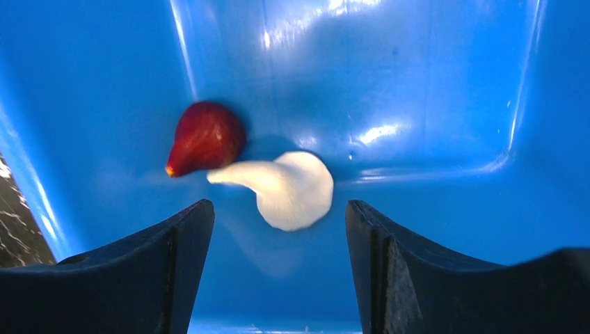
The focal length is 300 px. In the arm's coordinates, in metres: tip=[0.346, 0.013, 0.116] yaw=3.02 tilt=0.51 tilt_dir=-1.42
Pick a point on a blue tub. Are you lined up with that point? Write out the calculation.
Blue tub: pixel (428, 90)
Where the gripper would land: (300, 145)
Error right in the image ~ 0.091 m
Error up in the image ~ 0.045 m
Image right, in the arm's axes = (cos(yaw), sin(yaw)) = (cos(3.02), sin(3.02)) = (-0.993, 0.121)
Image up, in the arm's axes = (-sin(yaw), cos(yaw)) = (-0.121, -0.993)
Move = error right * image right + error up * image up = 0.091 * (-0.993, 0.121) + 0.045 * (-0.121, -0.993) = (-0.096, -0.034) m
Target = tip + move = (0.346, 0.013) + (-0.096, -0.034) = (0.250, -0.021) m
Distance to move = sqrt((-0.096)**2 + (-0.034)**2) = 0.102 m
Lined up (within 0.02 m)? 0.102 >= 0.02, so no
